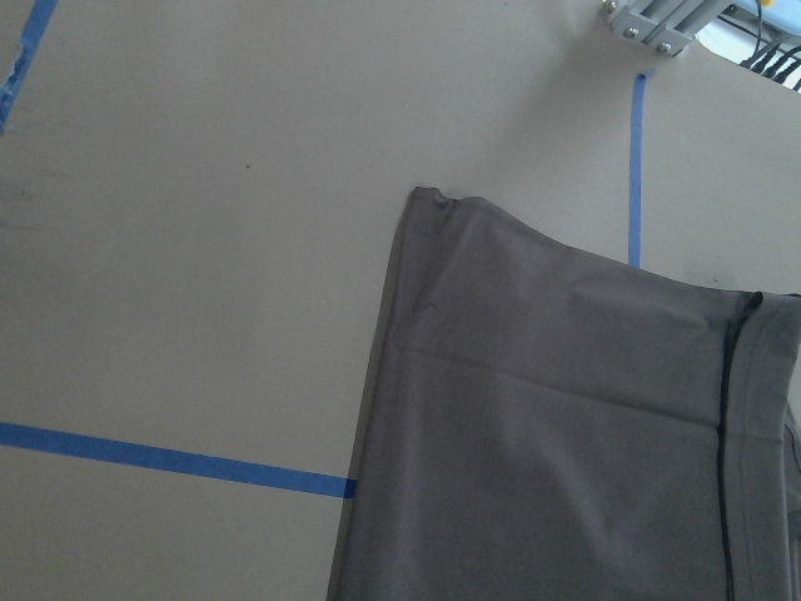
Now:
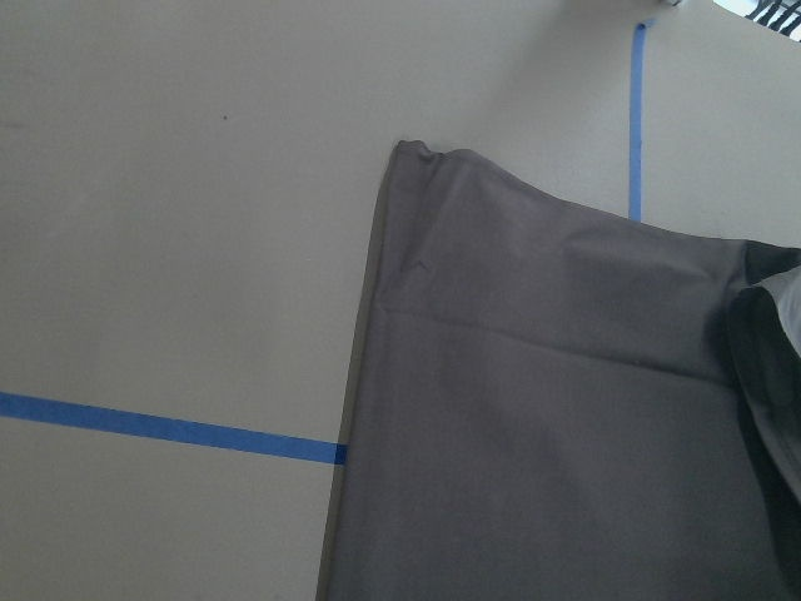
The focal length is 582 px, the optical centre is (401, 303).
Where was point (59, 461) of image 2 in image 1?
[86, 488]
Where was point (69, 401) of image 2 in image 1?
[97, 430]
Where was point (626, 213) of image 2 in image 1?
[626, 257]
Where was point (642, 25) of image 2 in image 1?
[642, 75]
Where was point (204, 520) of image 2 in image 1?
[220, 548]
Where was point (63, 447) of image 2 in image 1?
[90, 475]
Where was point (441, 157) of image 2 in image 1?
[454, 203]
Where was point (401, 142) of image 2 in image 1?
[417, 188]
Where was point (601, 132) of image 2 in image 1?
[606, 180]
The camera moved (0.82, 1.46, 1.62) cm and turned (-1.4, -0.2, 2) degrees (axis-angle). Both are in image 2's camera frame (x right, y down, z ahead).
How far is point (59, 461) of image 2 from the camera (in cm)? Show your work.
Same point in image 1: (86, 488)
Lens distortion: small
Without the rotation = (86, 488) rotated by (1.4, 0.2, -2) degrees = (97, 483)
Disparity in x = 97 - 59 = 38 px
Pixels from centre = 97 - 401 = -304 px
Depth = (focal length * move right - pixels from centre * move ahead) / disparity = (582 * 0.82 - (-304) * 1.62) / 38 = (477.24 - (-492.48)) / 38 = 969.72 / 38 = 25.5 cm
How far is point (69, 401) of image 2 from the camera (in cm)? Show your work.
Same point in image 1: (97, 430)
Lens distortion: small
Without the rotation = (97, 430) rotated by (1.4, 0.2, -2) degrees = (105, 425)
Disparity in x = 105 - 69 = 36 px
Pixels from centre = 105 - 401 = -296 px
Depth = (focal length * move right - pixels from centre * move ahead) / disparity = (582 * 0.82 - (-296) * 1.62) / 36 = (477.24 - (-479.52)) / 36 = 956.76 / 36 = 26.6 cm
